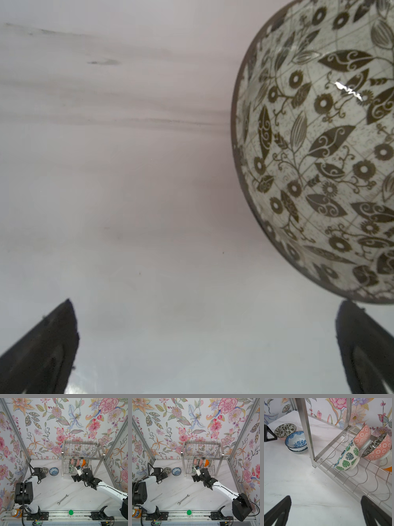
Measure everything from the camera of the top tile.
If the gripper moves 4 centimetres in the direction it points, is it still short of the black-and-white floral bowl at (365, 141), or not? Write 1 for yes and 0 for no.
1
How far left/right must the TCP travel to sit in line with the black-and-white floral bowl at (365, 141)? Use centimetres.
8.6 centimetres right, approximately.
